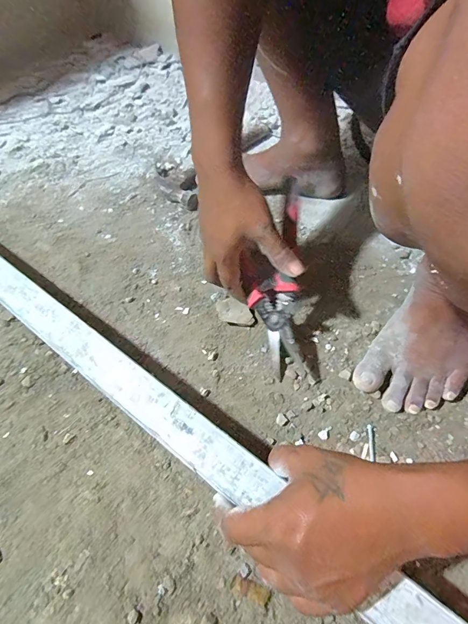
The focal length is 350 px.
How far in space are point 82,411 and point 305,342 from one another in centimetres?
25.3

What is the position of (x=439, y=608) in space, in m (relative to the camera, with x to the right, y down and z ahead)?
(0.132, 0.190, 0.225)

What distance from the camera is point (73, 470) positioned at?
323mm

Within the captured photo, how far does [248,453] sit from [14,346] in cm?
29.7

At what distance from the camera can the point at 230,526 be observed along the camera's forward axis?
235 millimetres

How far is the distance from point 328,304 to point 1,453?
386 millimetres

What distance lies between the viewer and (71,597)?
0.270 m

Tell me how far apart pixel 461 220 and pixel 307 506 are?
18.4cm

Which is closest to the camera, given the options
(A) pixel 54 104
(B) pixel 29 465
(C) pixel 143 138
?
(B) pixel 29 465

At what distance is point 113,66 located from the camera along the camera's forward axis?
2.700 ft

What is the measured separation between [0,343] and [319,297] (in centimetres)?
38.3

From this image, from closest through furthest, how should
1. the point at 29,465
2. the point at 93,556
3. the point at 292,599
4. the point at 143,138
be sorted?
1. the point at 292,599
2. the point at 93,556
3. the point at 29,465
4. the point at 143,138

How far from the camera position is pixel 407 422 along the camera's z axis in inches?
13.98

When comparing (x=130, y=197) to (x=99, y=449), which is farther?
(x=130, y=197)

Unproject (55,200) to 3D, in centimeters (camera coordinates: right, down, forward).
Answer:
(-28.1, -17.5, 54.9)

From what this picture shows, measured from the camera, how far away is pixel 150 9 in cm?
82.7

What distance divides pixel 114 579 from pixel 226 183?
1.120 ft

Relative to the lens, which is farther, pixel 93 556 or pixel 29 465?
pixel 29 465

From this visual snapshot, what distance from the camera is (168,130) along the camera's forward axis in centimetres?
66.8

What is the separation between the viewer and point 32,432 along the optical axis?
1.125 ft

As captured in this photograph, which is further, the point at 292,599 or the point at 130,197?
the point at 130,197

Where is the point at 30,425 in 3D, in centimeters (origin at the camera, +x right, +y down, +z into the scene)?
(-20.2, 11.3, 34.8)

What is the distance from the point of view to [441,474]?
210 millimetres
